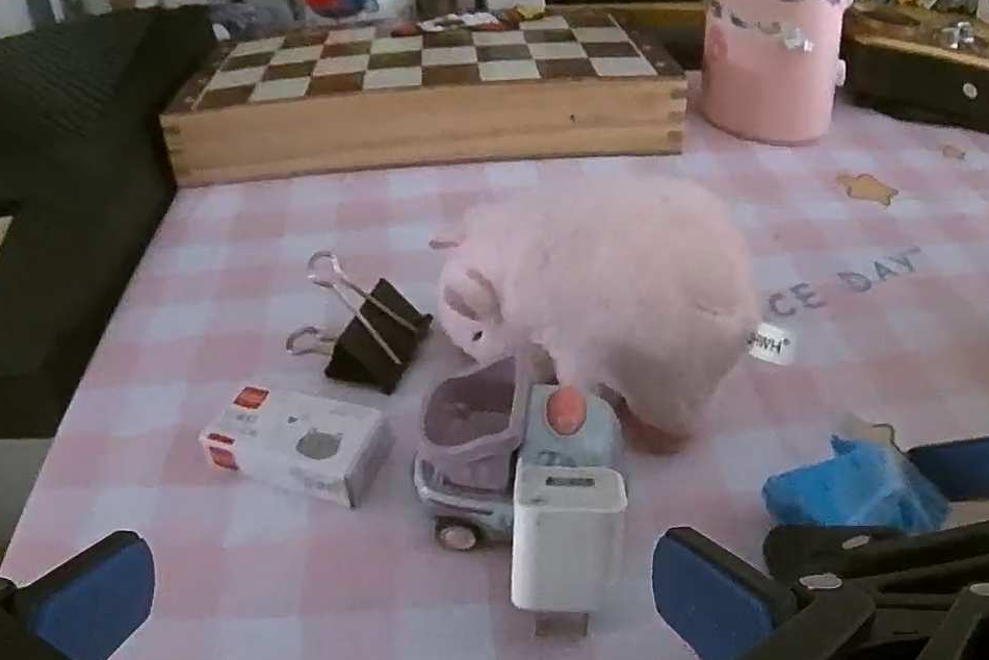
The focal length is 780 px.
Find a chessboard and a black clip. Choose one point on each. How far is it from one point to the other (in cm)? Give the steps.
Chessboard: pixel (425, 90), depth: about 38.5 cm
Black clip: pixel (373, 324), depth: about 28.2 cm
Offset across the image: about 12.6 cm
Depth offset = 38.5 - 28.2 = 10.3 cm
Straight-line distance = sqrt(offset across the image^2 + depth offset^2) = sqrt(12.6^2 + 10.3^2) = 16.3 cm
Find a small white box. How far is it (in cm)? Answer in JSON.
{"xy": [295, 443], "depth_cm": 24.0}
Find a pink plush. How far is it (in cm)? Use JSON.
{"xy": [613, 298], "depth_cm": 22.1}
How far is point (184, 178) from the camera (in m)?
0.417
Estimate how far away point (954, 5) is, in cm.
52.8
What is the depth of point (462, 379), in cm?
22.0
